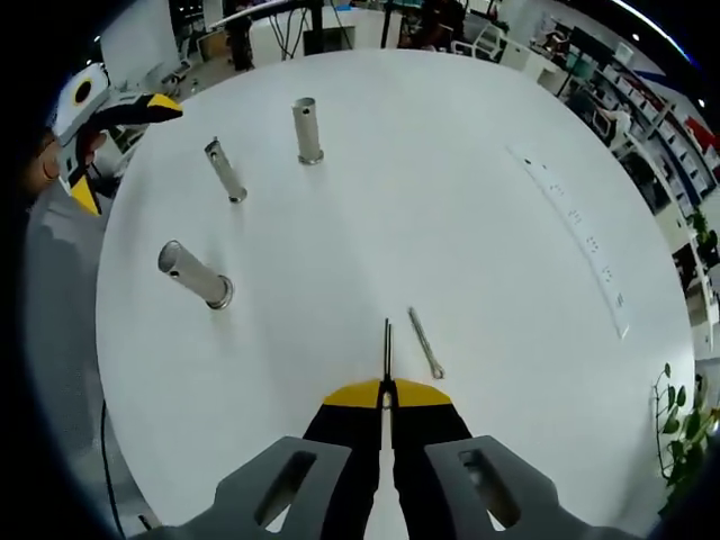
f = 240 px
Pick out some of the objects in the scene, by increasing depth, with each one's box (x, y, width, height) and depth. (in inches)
- silver metal cylinder: [158, 240, 76, 69], 3.7 in
- silver metal cylinder: [205, 137, 43, 65], 5.2 in
- silver metal cylinder: [292, 98, 32, 66], 6.0 in

